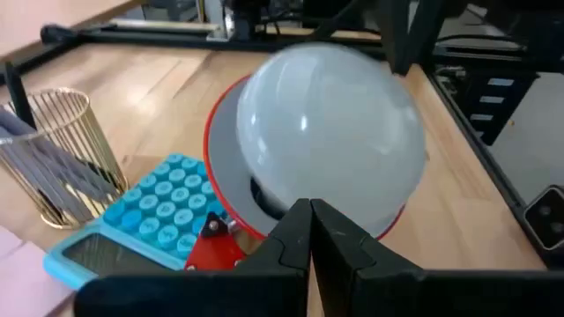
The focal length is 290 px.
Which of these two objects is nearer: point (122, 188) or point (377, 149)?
point (377, 149)

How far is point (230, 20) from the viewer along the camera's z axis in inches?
23.27

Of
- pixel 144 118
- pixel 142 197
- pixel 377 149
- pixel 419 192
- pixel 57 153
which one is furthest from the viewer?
pixel 144 118

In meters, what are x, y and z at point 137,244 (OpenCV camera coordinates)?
(-0.119, 0.067, 0.229)

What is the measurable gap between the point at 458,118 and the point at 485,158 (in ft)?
0.305

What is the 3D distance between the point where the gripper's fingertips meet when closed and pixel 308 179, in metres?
0.013

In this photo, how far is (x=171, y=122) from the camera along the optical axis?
1.311 feet

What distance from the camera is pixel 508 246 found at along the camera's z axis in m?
0.261

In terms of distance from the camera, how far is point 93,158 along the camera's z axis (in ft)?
0.862

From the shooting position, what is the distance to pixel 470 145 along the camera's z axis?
37.8cm

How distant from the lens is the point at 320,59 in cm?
12.5

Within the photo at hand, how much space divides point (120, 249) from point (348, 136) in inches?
8.18

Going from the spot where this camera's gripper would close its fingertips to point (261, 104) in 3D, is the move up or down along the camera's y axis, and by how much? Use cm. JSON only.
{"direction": "up", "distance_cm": 4.3}

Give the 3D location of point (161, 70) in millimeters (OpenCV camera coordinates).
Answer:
(-228, -167, 527)

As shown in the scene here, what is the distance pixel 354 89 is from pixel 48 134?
22.6 centimetres

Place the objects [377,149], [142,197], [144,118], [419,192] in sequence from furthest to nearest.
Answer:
[144,118]
[419,192]
[142,197]
[377,149]

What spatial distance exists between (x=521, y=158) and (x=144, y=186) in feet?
6.192

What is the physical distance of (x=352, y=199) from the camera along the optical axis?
116 millimetres

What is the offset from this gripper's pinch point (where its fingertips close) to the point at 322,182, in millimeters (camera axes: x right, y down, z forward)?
(5, -10, 5)

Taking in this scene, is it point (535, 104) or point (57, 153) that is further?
point (535, 104)

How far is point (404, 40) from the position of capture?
160 millimetres

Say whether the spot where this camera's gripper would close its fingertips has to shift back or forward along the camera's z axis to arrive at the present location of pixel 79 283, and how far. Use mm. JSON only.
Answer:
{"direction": "forward", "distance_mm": 88}

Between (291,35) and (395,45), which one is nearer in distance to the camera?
(395,45)

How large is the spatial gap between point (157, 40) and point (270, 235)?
66.8 cm

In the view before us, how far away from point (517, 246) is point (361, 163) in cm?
24.5

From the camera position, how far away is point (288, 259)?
0.061 metres

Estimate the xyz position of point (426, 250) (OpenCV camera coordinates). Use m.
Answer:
(0.128, 0.081, 0.255)
